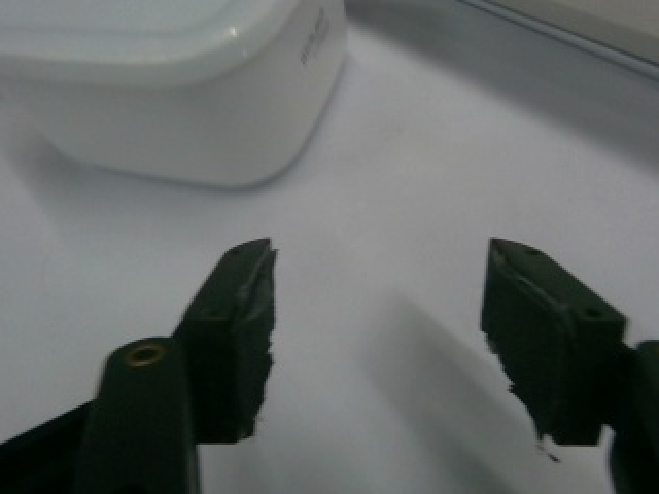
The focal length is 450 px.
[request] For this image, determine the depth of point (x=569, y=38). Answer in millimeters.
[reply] 186 millimeters
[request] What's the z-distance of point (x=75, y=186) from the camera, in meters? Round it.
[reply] 0.20 meters
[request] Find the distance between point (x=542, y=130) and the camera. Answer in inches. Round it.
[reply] 7 inches
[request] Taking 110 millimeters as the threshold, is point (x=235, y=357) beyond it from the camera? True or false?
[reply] False
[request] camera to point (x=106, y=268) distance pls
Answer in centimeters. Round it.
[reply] 17 centimeters
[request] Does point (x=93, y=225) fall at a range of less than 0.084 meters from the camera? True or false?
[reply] False
